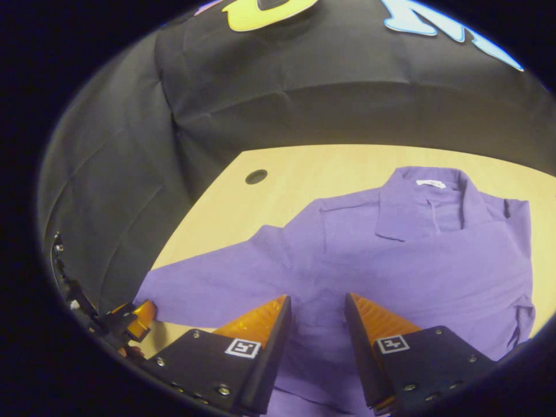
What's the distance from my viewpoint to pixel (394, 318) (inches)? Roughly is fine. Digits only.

3

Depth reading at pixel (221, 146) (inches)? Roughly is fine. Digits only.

24

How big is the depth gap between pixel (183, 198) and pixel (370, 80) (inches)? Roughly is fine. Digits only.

20

